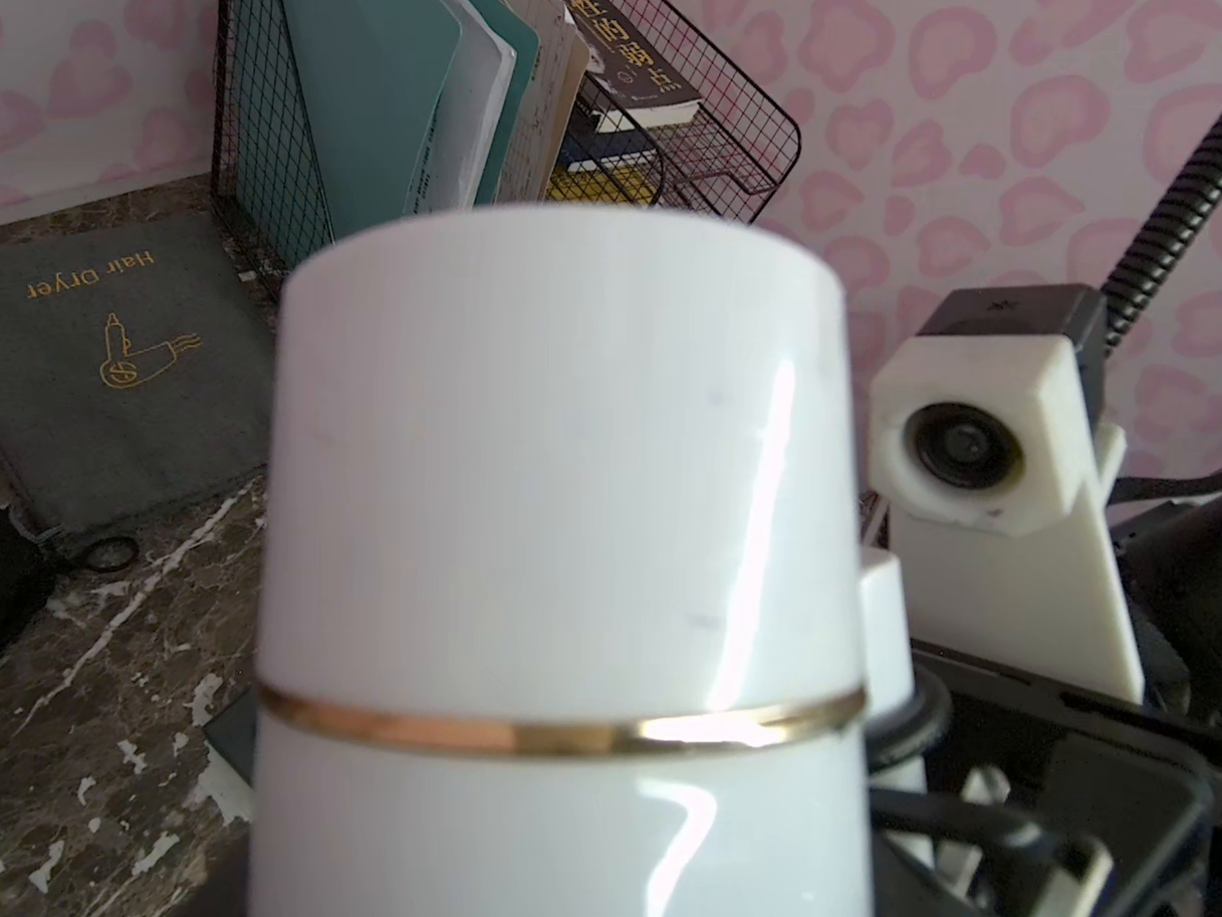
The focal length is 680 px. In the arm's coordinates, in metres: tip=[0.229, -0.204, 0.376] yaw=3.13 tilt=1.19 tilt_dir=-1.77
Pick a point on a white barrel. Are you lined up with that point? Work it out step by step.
White barrel: at (552, 557)
Where the gripper would land, going straight down: (554, 810)
Offset right in the picture ≈ -0.021 m
Offset up in the picture ≈ 0.009 m
Picture right, in the arm's axes = (cos(yaw), sin(yaw)) = (cos(3.13), sin(3.13)) = (-1.000, 0.012)
Picture up, in the arm's axes = (-sin(yaw), cos(yaw)) = (-0.012, -1.000)
Move = offset right × picture right + offset up × picture up = -0.021 × (-1.000, 0.012) + 0.009 × (-0.012, -1.000) = (0.021, -0.009) m
Goal = tip + move = (0.229, -0.204) + (0.021, -0.009) = (0.250, -0.213) m
Distance to move = √(0.021² + (-0.009)²) = 0.023 m
Lined up (within 0.02 m)? 0.023 ≥ 0.02, so no
